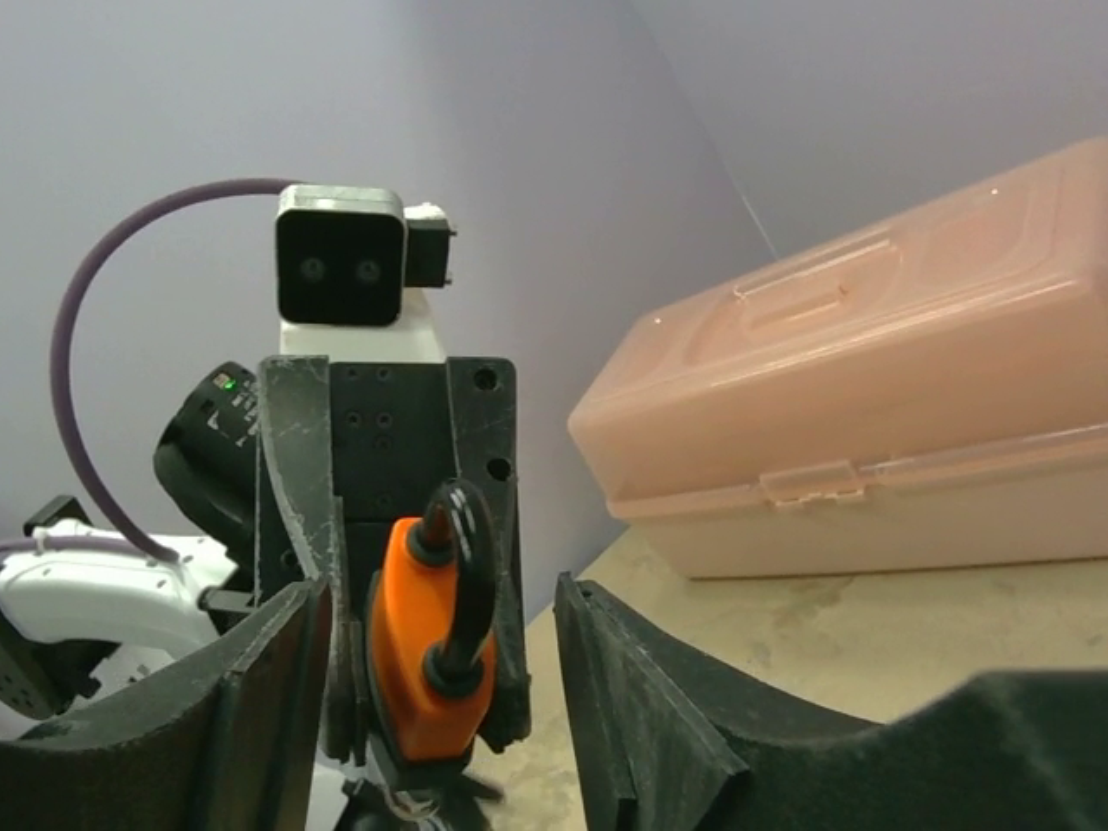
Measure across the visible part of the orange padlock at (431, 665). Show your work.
Actual size ≈ 5.2 cm
Edge pixels: (429, 763), (436, 491)
Size in the image = √((436 − 429)² + (763 − 491)²) = 272 px
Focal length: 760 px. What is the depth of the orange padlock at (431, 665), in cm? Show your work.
Depth = focal length × actual size / size in the image = 760 × 5.2 / 272 = 14.5 cm
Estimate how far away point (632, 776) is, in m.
0.087
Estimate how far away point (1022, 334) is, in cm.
42.3
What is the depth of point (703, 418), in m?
0.583
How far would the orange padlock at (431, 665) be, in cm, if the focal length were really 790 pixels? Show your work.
Depth = focal length × actual size / size in the image = 790 × 5.2 / 272 = 15.1 cm
